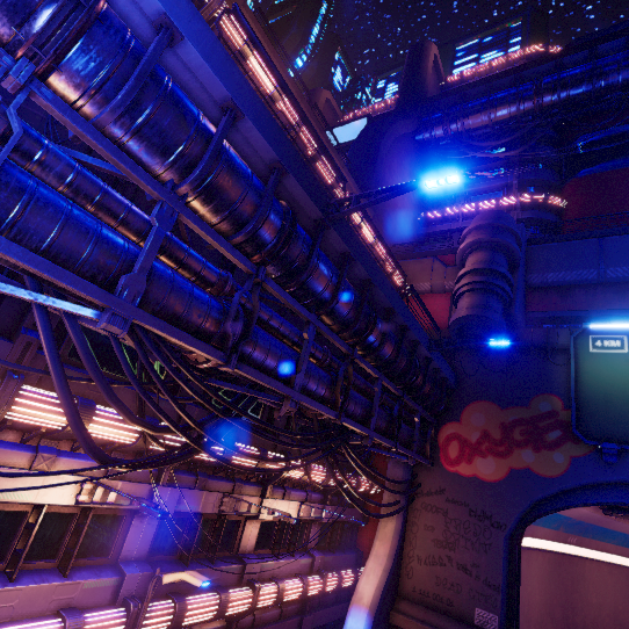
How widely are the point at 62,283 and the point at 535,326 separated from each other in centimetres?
2404

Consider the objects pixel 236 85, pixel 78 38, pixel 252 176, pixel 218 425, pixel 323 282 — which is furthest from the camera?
pixel 323 282

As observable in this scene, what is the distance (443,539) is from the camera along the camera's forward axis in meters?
17.8

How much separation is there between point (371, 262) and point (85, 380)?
8386mm

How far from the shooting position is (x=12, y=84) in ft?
16.5

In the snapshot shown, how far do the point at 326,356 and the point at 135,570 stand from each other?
8.27 metres

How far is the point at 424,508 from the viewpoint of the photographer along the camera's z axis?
1881cm

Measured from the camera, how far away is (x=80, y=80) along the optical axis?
218 inches

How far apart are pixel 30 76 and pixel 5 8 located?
2.37 ft

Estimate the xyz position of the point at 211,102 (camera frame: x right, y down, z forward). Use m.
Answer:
(-1.99, -4.10, 7.40)

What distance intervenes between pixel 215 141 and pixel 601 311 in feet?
74.6

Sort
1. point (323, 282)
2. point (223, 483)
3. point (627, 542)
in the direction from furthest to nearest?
point (627, 542), point (223, 483), point (323, 282)

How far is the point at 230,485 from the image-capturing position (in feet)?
44.5

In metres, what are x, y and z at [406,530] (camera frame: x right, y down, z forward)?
(4.79, 11.21, 18.76)

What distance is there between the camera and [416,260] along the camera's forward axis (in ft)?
91.8

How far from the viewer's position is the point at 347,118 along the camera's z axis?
55604 millimetres

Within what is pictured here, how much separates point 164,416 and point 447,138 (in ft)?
135

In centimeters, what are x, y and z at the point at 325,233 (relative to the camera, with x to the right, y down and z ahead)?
(31, -220, 1028)

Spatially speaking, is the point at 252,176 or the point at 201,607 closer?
the point at 252,176

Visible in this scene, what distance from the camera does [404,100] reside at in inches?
1593

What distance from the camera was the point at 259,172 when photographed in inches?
347

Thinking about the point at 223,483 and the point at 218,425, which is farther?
the point at 223,483

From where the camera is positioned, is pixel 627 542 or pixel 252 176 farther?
pixel 627 542
